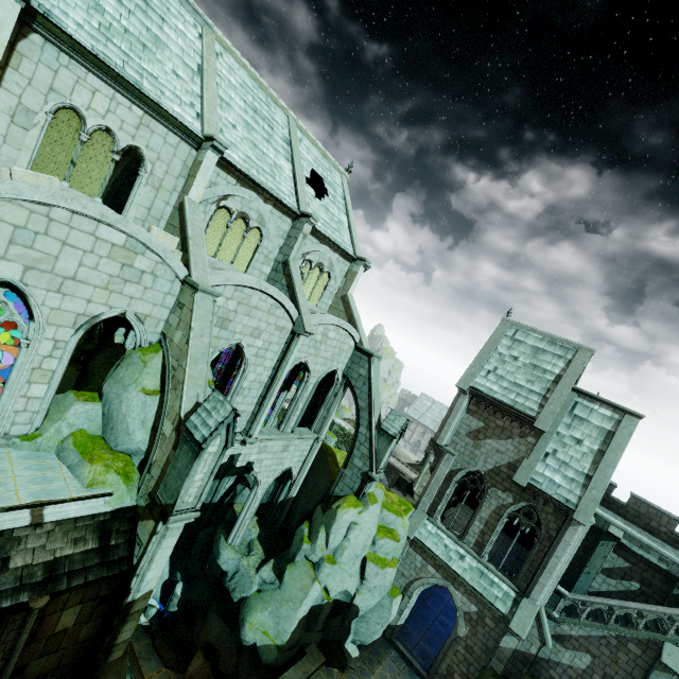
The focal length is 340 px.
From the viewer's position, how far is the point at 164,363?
1180 centimetres

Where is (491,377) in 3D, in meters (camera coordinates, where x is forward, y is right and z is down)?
(21.67, 9.72, 2.40)

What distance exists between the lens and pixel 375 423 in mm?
19578

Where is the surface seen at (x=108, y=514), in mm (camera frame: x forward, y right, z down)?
(9930, -6749, 5104)

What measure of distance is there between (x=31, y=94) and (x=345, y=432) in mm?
51090

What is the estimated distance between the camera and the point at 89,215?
9242 mm

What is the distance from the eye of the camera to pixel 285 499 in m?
21.9

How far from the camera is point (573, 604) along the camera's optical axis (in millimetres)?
17609

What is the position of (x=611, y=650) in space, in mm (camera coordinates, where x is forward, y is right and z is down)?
(16531, 13251, 15162)

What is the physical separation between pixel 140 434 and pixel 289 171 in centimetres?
1522

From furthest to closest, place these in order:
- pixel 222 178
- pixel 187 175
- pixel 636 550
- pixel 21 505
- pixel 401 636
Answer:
pixel 401 636
pixel 636 550
pixel 222 178
pixel 187 175
pixel 21 505

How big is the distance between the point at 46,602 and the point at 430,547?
737 inches

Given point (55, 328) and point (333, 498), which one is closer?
point (55, 328)

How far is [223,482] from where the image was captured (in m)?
25.4

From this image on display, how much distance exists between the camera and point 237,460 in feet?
57.1

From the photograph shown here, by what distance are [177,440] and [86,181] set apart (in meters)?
17.5

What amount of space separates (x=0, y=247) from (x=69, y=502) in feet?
22.4

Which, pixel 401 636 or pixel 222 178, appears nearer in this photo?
pixel 222 178

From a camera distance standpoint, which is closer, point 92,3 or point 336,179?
point 92,3

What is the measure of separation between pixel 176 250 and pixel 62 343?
4597mm

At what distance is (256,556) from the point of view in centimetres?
1969

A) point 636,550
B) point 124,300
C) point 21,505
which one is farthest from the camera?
point 636,550

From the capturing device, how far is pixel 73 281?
9633 mm
